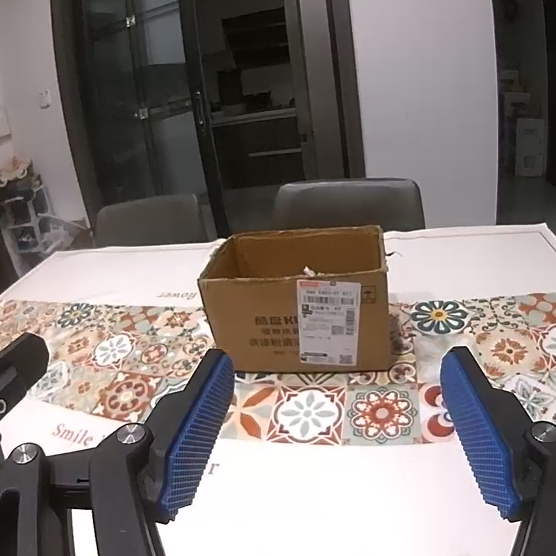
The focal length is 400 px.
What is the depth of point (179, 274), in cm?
83.0
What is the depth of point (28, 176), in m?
1.758
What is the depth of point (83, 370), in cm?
54.0
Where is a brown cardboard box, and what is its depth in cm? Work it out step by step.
Position in the image: (250, 281)
Edge pixels: (204, 307), (386, 297)
Size in pixels = √((386 − 204)² + (307 − 297)²) = 182 px
Real size ≈ 22.6 cm
Depth = focal length × real size / size in pixels = 400 × 22.6 / 182 = 49.7 cm
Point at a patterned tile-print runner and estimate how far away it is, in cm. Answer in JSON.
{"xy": [553, 350], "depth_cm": 48.9}
